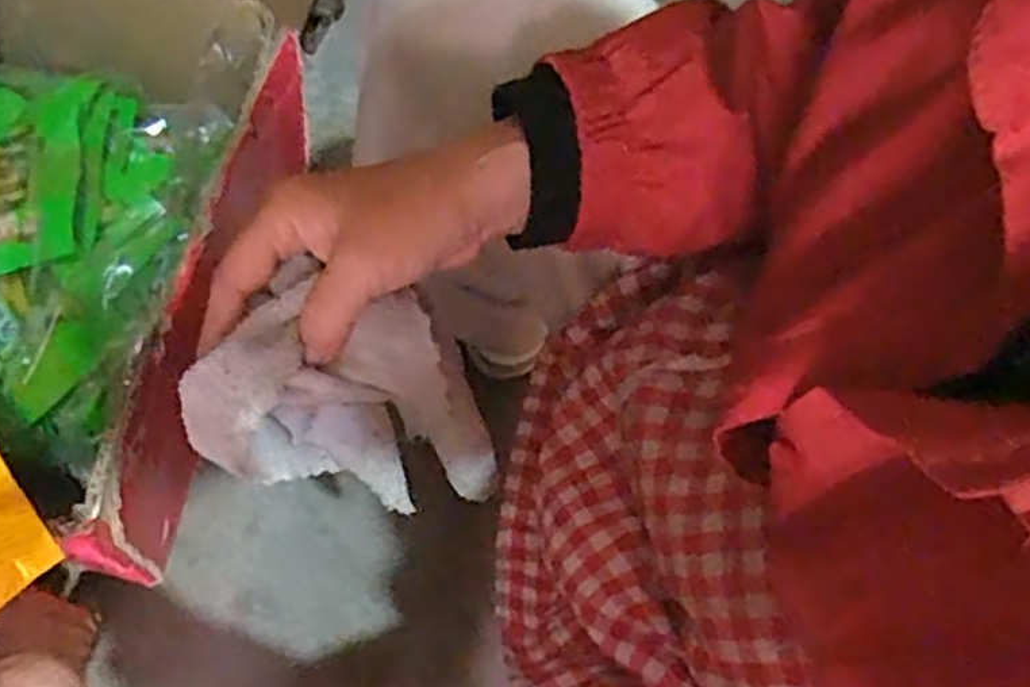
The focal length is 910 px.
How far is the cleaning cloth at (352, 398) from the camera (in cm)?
41.7
